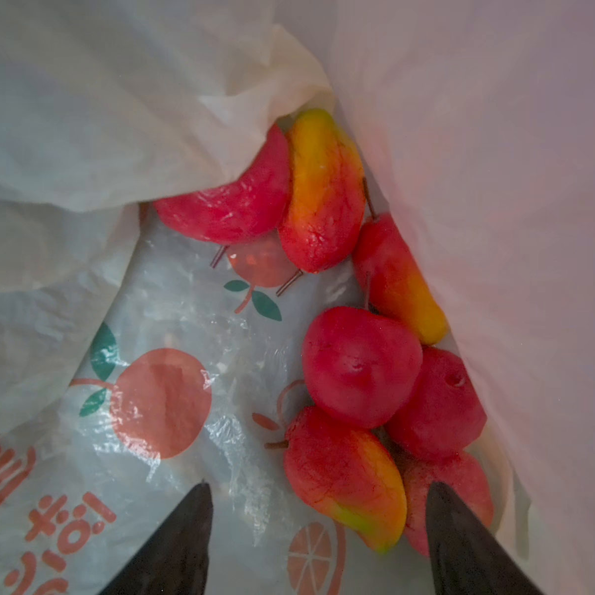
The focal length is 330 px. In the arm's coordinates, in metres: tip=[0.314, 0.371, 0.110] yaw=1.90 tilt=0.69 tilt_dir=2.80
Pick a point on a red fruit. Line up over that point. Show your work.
Red fruit: pixel (361, 354)
Going straight down, the gripper lands at: (246, 420)
Error right in the image ~ 0.040 m
Error up in the image ~ 0.034 m
Image right, in the arm's axes = (cos(yaw), sin(yaw)) = (cos(1.90), sin(1.90)) = (-0.323, 0.946)
Image up, in the arm's axes = (-sin(yaw), cos(yaw)) = (-0.946, -0.323)
Move = error right * image right + error up * image up = 0.040 * (-0.323, 0.946) + 0.034 * (-0.946, -0.323) = (-0.045, 0.027) m
Goal = tip + move = (0.314, 0.371) + (-0.045, 0.027) = (0.269, 0.398) m
Length of the move = sqrt((-0.045)**2 + 0.027**2) = 0.052 m
Lined up before moving (within 0.02 m)? 0.052 >= 0.02, so no
